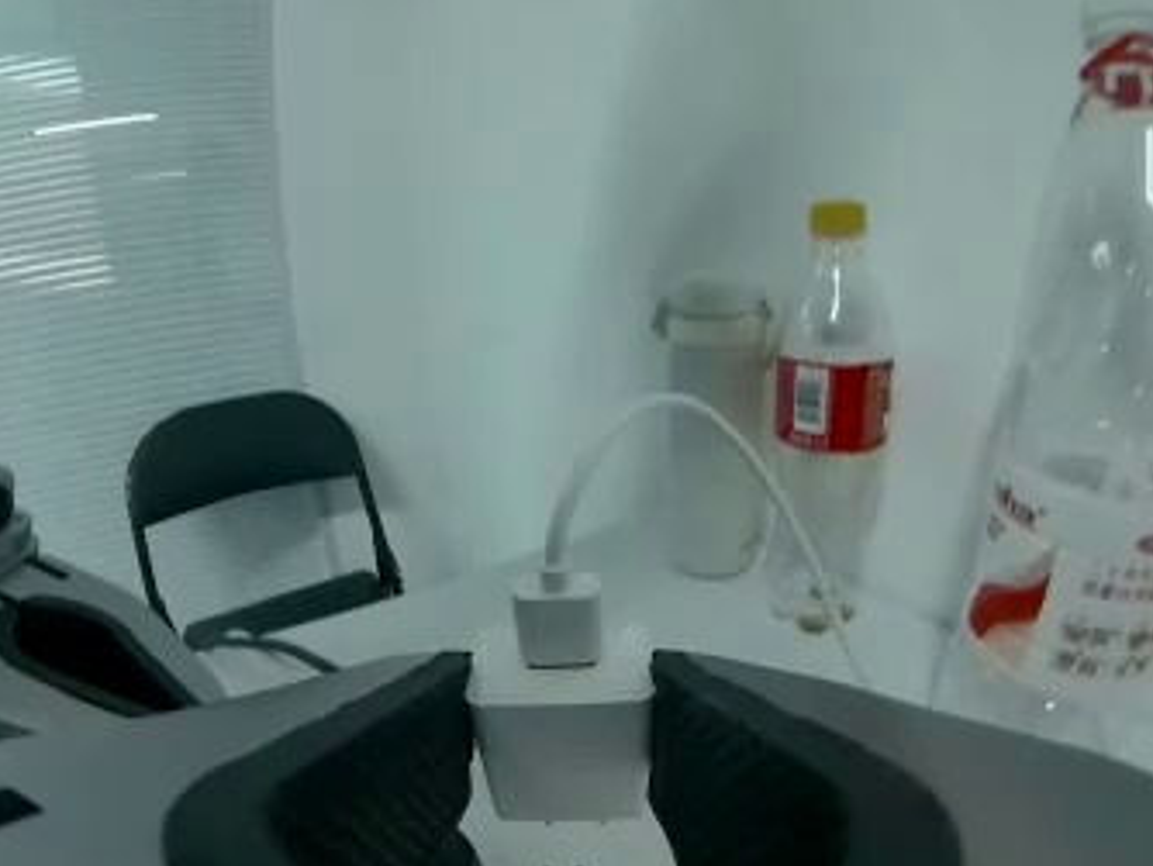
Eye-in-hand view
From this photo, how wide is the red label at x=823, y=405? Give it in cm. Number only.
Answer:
6
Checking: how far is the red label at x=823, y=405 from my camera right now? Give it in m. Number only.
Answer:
0.25
